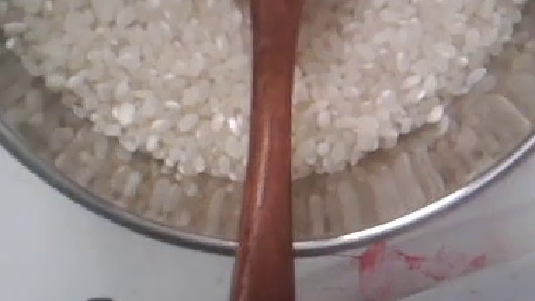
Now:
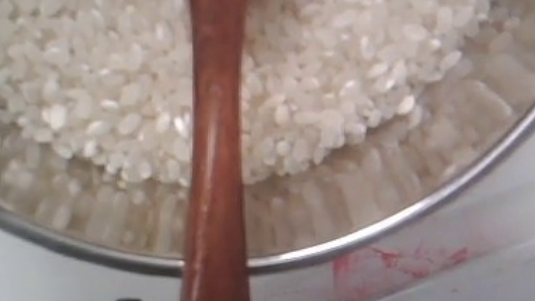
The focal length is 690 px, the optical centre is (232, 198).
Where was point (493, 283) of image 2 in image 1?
[509, 288]
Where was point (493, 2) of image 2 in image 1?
[516, 25]
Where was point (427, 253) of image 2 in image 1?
[448, 258]
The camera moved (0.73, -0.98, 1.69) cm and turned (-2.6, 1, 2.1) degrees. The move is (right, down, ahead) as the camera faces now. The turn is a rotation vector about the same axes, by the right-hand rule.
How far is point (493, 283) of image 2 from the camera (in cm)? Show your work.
In image 1: (509, 288)
Lens distortion: small
Corrected for the turn = (509, 288) rotated by (2.6, -1, -2.1) degrees = (496, 246)
Parallax in y = 246 - 283 = -37 px
Pixels from centre = 246 - 198 = 48 px
Depth = (focal length · move down - pixels from centre · move ahead) / parallax = (690 · (-0.98) - 48 · 1.69) / (-37) = (-676.2 - 81.12) / (-37) = -757.32 / (-37) = 20.5 cm
